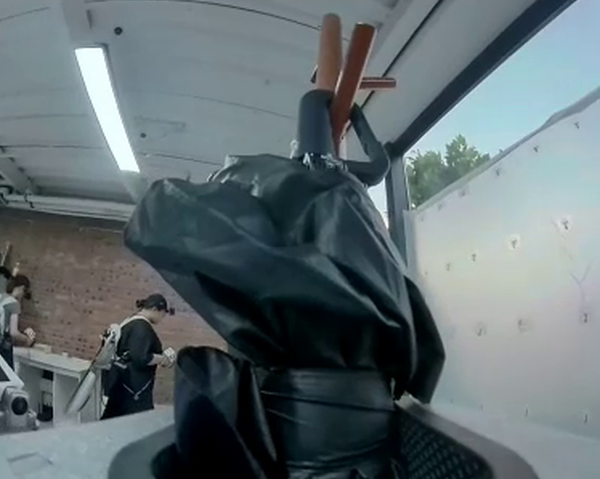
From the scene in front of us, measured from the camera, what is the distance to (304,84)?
5.111 feet

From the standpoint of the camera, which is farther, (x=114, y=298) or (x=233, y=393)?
(x=114, y=298)

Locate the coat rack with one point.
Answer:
(347, 60)

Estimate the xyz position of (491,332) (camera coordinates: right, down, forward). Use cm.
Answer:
(73.8, 33.5, 72.1)

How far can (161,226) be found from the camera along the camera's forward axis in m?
0.084

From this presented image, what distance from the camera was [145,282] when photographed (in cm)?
236.4

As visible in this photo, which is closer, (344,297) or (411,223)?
(344,297)

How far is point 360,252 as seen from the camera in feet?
0.292

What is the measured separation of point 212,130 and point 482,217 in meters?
1.956

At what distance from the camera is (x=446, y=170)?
1.168 m

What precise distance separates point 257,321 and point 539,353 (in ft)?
3.171

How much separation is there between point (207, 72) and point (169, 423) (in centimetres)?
190.9

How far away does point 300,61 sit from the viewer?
1412 mm

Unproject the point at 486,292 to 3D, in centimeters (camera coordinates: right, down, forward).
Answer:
(74.8, 19.0, 79.3)

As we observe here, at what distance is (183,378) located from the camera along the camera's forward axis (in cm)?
6.1

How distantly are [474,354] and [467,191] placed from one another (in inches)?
29.37

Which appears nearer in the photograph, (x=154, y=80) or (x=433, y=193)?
(x=433, y=193)

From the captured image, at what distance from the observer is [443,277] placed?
3.412 feet
